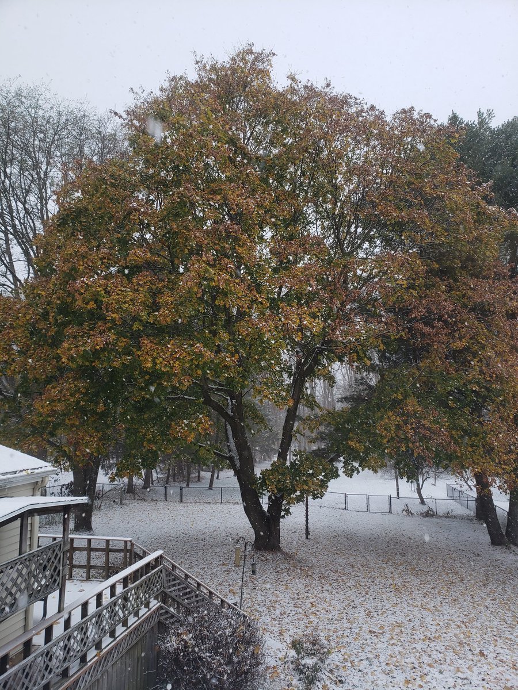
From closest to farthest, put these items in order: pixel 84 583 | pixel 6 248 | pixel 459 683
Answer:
pixel 459 683 → pixel 84 583 → pixel 6 248

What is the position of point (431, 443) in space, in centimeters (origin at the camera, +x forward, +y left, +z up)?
(1291, -531, -301)

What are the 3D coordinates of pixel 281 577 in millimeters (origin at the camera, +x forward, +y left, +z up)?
(12812, -692, -7070)

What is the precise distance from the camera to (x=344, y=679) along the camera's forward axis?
7996 mm

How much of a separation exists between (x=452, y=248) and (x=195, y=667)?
13677 millimetres

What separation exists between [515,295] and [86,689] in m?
15.5

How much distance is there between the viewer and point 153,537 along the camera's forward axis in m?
17.2

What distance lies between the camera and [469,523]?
23.1m

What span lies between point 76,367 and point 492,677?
36.8 ft

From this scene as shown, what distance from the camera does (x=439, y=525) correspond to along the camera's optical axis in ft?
73.2

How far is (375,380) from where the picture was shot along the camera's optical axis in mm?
24875

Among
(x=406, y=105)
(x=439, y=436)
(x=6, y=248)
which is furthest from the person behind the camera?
(x=6, y=248)

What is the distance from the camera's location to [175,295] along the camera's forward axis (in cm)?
1070

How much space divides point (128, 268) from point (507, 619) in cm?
1391

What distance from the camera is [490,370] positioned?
41.3ft

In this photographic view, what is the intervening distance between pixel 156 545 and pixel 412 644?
9984 mm

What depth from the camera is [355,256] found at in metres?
14.1

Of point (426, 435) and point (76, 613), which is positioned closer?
point (76, 613)

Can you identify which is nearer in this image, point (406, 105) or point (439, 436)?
point (439, 436)

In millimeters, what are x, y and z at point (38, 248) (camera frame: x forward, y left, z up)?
(17422, 9113, 3991)

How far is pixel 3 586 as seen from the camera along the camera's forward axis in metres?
5.43

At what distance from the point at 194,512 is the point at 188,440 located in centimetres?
1468

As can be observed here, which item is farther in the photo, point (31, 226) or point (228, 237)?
point (31, 226)
